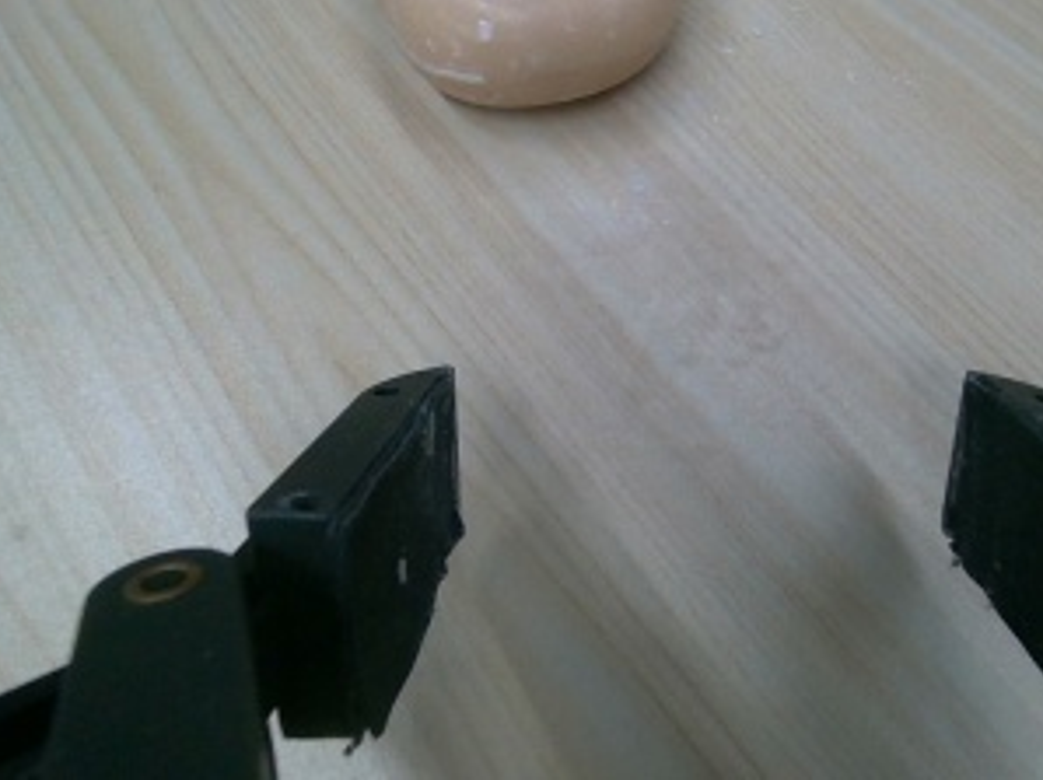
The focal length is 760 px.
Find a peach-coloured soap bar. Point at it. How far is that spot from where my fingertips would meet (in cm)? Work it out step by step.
Where the fingertips would meet: pixel (688, 404), depth ~ 11.2 cm
Peach-coloured soap bar: pixel (530, 19), depth ~ 12.2 cm
Forward = object depth - fingertip depth = 12.2 - 11.2 = 1.0 cm
Right of the fingertips ~ -2.5 cm
Down from the fingertips ~ -6.1 cm
Distance = sqrt(forward**2 + right**2 + down**2) = sqrt(1.0**2 + (-2.5)**2 + (-6.1)**2) = 6.7 cm
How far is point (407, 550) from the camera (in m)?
0.08
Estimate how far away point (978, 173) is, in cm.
14.0
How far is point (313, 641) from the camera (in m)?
0.07
